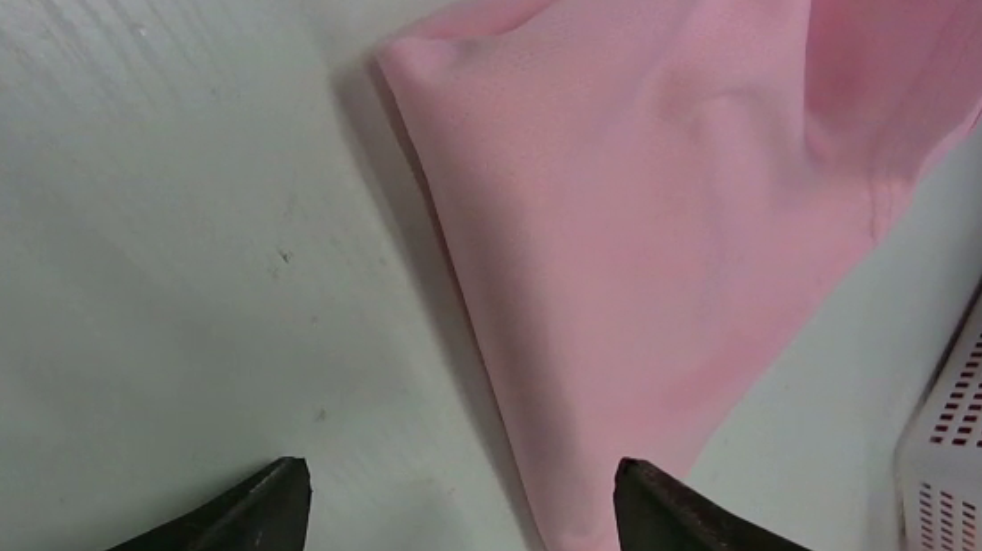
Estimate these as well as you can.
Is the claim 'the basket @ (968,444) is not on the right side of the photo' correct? no
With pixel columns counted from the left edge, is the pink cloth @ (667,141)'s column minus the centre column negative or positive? positive
